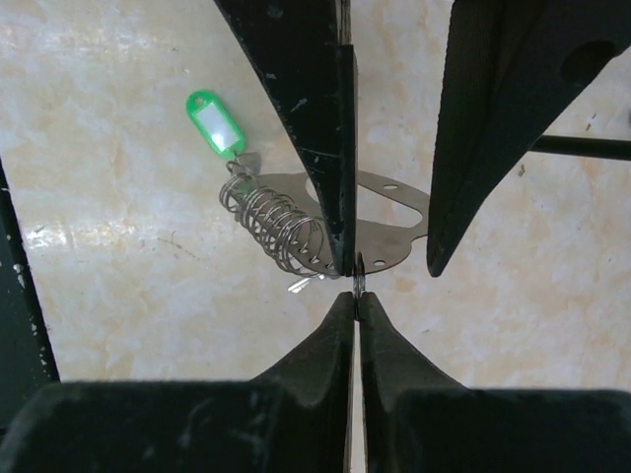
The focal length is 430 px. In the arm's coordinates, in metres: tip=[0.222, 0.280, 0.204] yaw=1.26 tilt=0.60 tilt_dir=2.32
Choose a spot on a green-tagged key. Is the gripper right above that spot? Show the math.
Green-tagged key: at (211, 118)
Going straight down, the gripper lands at: (281, 183)
Offset right in the image ≈ -0.044 m
Offset up in the image ≈ 0.048 m
Image right, in the arm's axes = (cos(yaw), sin(yaw)) = (cos(1.26), sin(1.26)) = (0.306, 0.952)
Image up, in the arm's axes = (-sin(yaw), cos(yaw)) = (-0.952, 0.306)
Move = offset right · image right + offset up · image up = -0.044 · (0.306, 0.952) + 0.048 · (-0.952, 0.306) = (-0.059, -0.027) m
Goal = tip + move = (0.222, 0.280) + (-0.059, -0.027) = (0.163, 0.253) m
Distance to move = √((-0.059)² + (-0.027)²) = 0.065 m
Lined up (within 0.02 m)? 0.065 ≥ 0.02, so no
